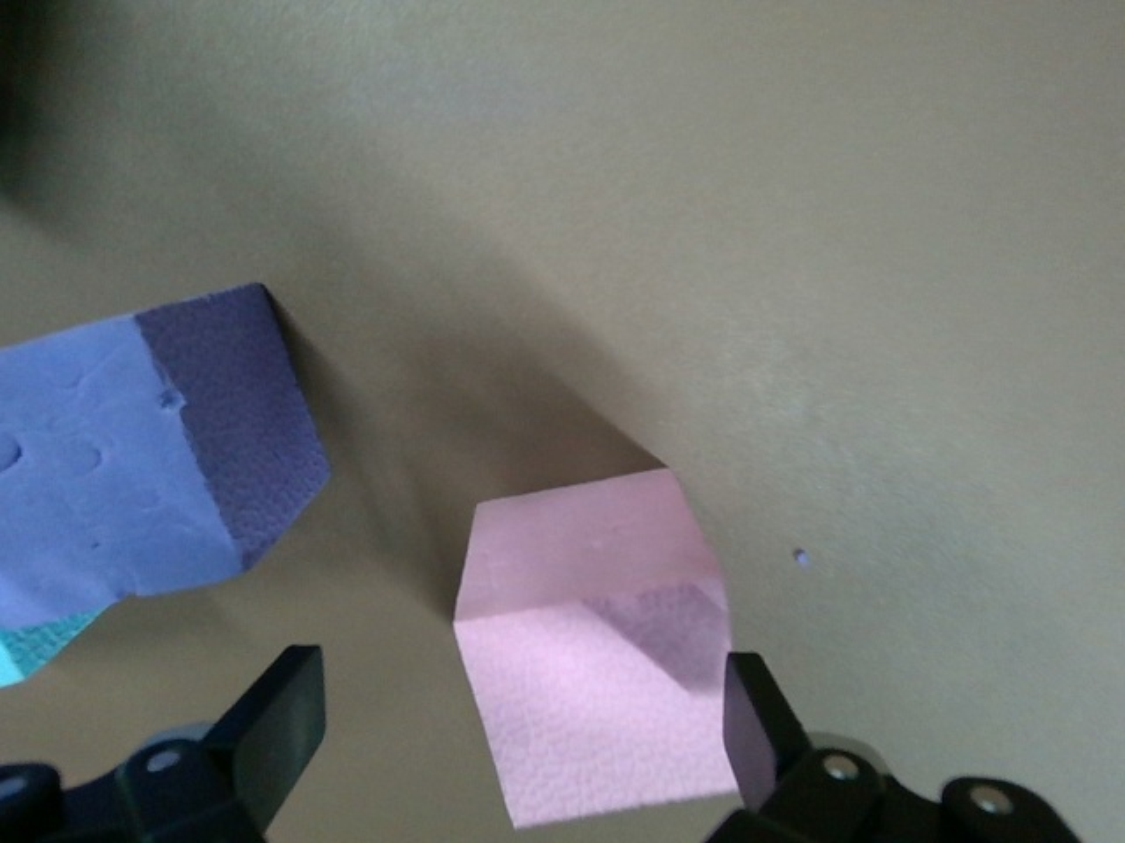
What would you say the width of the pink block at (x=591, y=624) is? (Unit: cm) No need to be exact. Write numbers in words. six centimetres
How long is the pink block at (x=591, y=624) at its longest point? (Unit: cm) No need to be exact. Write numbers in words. eight centimetres
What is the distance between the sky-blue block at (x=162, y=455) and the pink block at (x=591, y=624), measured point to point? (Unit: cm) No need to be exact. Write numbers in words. ten centimetres
